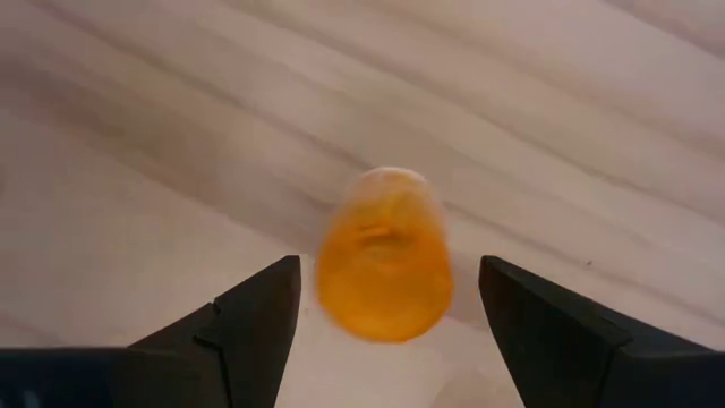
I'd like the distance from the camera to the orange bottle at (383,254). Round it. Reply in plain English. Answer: The camera is 4 in from the orange bottle at (383,254).
